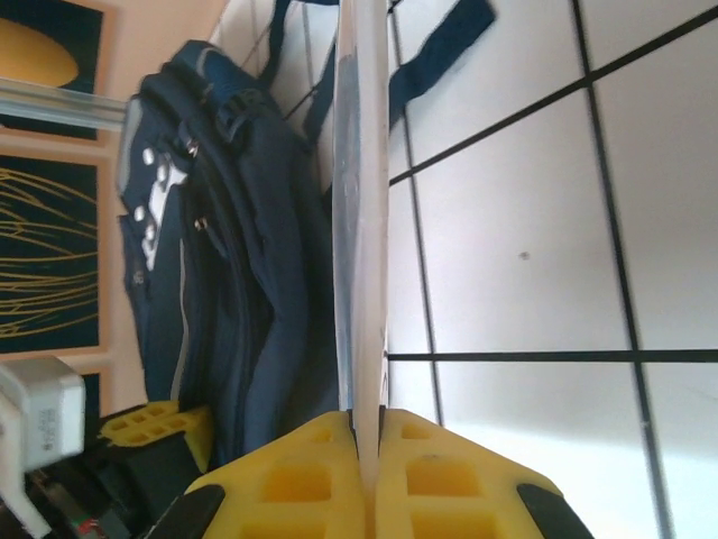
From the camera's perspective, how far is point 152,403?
11.79 inches

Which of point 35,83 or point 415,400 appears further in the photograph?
point 35,83

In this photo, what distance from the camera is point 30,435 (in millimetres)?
193

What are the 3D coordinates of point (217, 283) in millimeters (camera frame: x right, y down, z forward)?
(-99, 6, 310)

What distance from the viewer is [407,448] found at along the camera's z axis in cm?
7.3

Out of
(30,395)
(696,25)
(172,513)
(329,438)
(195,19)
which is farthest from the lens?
(195,19)

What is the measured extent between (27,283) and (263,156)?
23.37 inches

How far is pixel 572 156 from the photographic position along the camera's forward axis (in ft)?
0.545

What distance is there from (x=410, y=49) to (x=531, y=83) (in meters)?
0.088

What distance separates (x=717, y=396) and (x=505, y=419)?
3.16 inches

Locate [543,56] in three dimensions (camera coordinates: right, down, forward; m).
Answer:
(0.074, -0.087, 0.175)

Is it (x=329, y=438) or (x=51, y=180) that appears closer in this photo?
(x=329, y=438)

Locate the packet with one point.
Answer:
(361, 225)

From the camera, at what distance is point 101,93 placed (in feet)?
2.348

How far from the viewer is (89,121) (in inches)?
28.51

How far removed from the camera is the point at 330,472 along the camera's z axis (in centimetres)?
6.7

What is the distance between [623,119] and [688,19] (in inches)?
1.23

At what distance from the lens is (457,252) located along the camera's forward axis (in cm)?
21.5

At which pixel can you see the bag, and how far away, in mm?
(226,248), 296 mm
